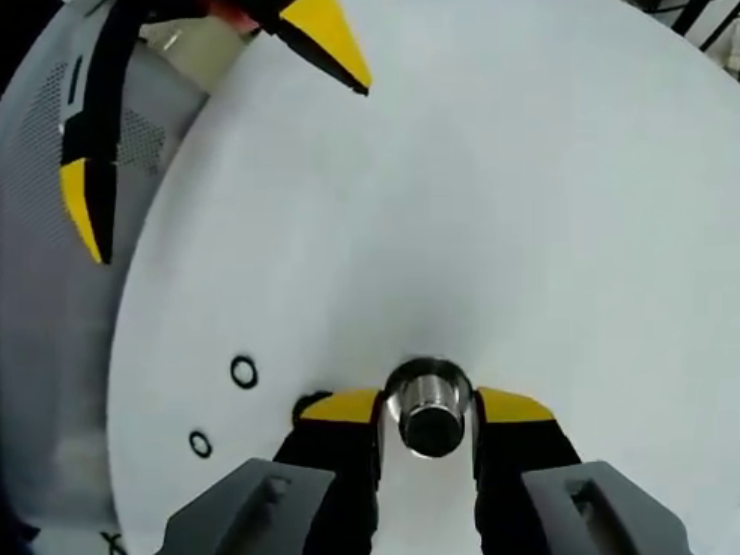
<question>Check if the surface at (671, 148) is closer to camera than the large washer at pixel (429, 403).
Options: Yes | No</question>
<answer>No</answer>
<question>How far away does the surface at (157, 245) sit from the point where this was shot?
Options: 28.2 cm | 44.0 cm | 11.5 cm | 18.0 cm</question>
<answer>18.0 cm</answer>
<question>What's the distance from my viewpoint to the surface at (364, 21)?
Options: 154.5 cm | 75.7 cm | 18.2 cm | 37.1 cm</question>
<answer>18.2 cm</answer>
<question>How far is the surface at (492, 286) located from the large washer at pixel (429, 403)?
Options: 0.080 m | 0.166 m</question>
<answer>0.080 m</answer>
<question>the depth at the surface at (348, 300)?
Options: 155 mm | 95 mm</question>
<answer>155 mm</answer>
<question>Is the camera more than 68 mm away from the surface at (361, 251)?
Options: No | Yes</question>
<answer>Yes</answer>
